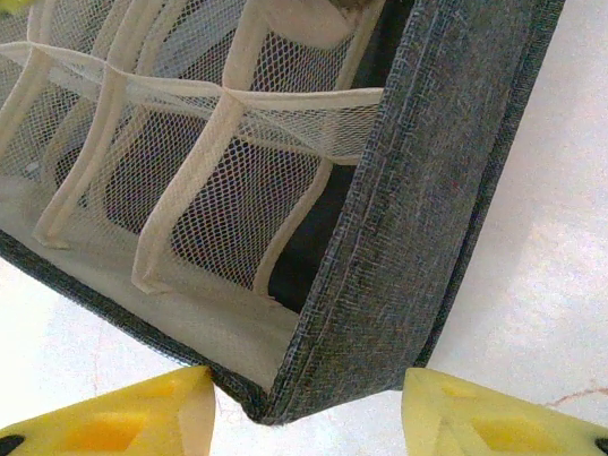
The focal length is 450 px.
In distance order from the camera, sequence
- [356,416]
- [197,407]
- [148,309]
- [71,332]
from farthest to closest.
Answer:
[71,332] → [356,416] → [148,309] → [197,407]

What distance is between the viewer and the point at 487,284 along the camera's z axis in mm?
160

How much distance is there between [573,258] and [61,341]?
0.961 feet

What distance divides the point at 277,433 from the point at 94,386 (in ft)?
0.44

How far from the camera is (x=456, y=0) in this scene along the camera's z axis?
8.7cm

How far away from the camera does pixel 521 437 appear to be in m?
0.07

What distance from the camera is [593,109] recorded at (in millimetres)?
153

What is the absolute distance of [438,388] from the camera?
8.0 cm

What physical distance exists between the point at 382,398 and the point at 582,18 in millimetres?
160

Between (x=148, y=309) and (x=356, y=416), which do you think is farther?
(x=356, y=416)

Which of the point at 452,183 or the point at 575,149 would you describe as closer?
the point at 452,183

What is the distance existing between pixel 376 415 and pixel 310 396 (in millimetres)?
91

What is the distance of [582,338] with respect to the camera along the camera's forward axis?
0.14 m

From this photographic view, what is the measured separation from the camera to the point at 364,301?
0.318 ft

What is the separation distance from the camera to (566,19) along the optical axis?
0.538 feet

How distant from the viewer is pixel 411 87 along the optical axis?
83 mm

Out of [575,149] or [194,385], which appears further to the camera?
[575,149]

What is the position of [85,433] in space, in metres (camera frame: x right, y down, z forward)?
(-0.035, 0.033, 0.069)

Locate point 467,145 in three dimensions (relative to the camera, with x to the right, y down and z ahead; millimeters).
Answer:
(45, -23, 122)

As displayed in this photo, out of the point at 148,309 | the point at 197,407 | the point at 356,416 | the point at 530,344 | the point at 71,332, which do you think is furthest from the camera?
the point at 71,332

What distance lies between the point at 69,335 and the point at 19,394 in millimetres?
66

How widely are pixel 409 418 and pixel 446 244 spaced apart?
0.06 metres

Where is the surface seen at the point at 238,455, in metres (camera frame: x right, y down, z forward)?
(-0.030, 0.104, 0.201)
